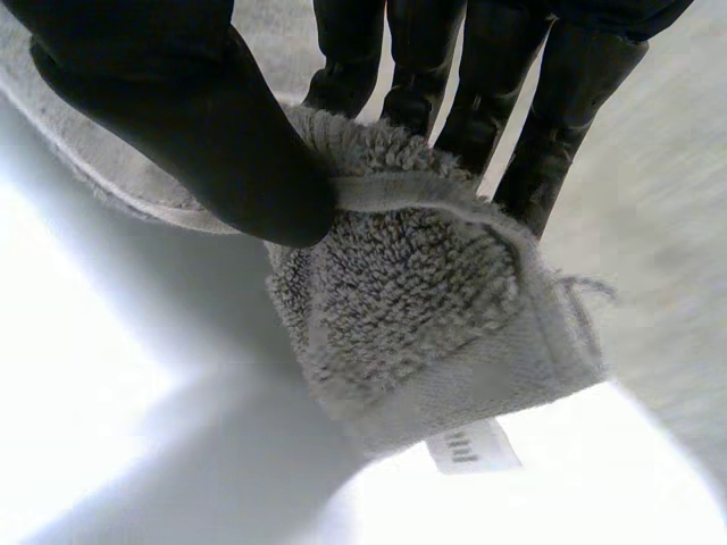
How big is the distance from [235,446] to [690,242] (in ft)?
1.753

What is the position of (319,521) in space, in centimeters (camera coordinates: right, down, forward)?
(-1.9, 12.3, 21.5)

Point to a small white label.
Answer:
(471, 445)

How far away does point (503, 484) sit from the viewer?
0.309 m

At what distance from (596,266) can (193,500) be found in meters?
0.532

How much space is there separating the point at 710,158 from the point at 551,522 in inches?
16.54

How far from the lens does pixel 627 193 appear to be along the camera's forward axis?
52.6 centimetres

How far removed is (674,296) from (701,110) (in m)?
0.208

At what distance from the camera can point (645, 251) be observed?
52.8cm

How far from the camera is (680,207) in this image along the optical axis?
501 mm

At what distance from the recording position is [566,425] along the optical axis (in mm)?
419

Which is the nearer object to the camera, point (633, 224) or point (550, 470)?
point (550, 470)

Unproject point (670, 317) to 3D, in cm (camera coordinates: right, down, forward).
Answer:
(37.1, 5.8, 52.8)

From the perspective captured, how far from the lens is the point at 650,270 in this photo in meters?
0.530

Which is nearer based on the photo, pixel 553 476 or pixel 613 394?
pixel 553 476

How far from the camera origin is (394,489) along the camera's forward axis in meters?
0.253

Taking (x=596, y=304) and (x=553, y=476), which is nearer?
(x=553, y=476)

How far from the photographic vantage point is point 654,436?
0.525 meters
